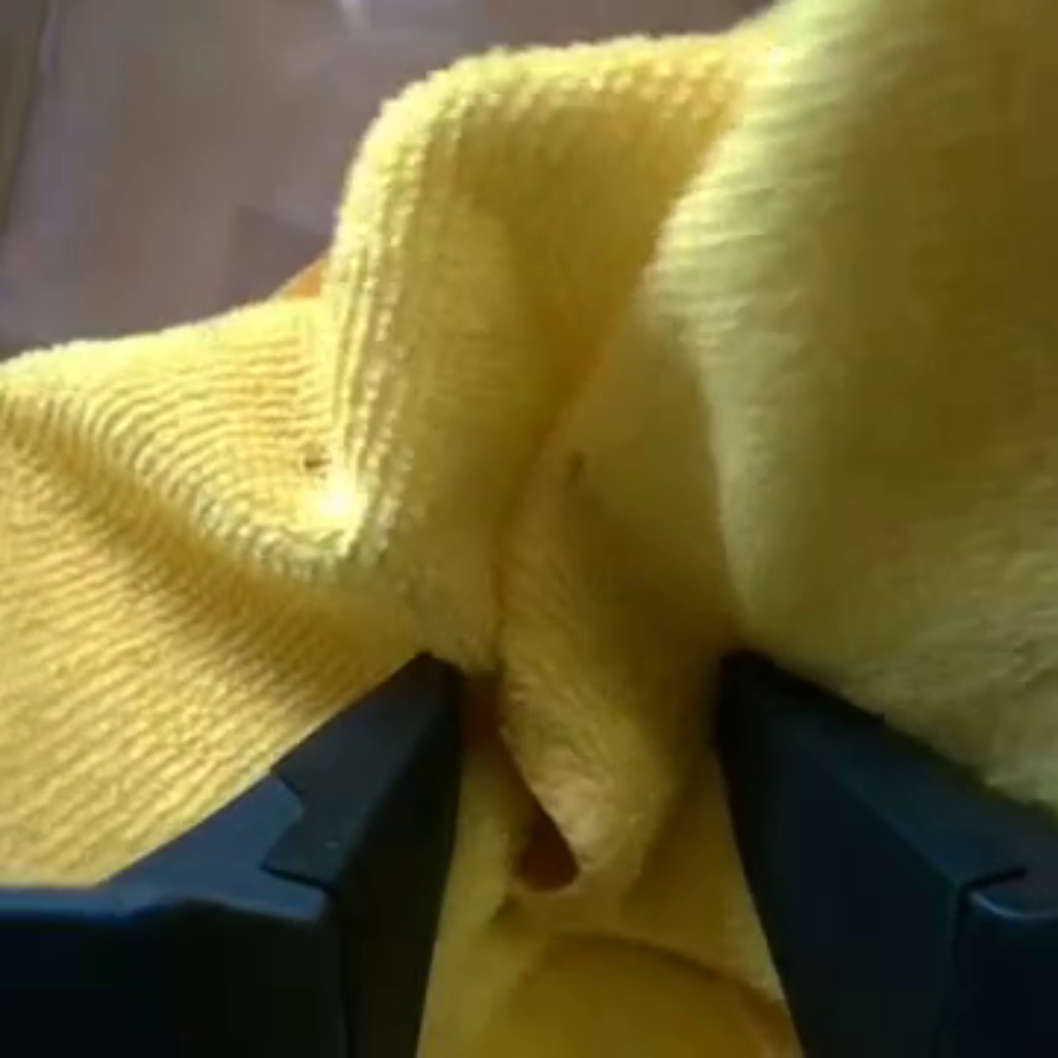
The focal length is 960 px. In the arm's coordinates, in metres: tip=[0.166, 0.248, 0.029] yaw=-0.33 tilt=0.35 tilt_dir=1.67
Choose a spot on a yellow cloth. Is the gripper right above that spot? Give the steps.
Yellow cloth: pixel (856, 339)
Going straight down, the gripper lands at: (603, 703)
Error right in the picture ≈ 0.022 m
Error up in the picture ≈ 0.036 m
Picture right, in the arm's axes = (cos(yaw), sin(yaw)) = (cos(-0.33), sin(-0.33)) = (0.946, -0.324)
Picture up, in the arm's axes = (-sin(yaw), cos(yaw)) = (0.324, 0.946)
Move = error right · picture right + error up · picture up = 0.022 · (0.946, -0.324) + 0.036 · (0.324, 0.946) = (0.032, 0.027) m
New position = tip + move = (0.166, 0.248) + (0.032, 0.027) = (0.198, 0.275) m
Distance to move = √(0.032² + 0.027²) = 0.042 m
Lined up (within 0.02 m)? 0.042 ≥ 0.02, so no
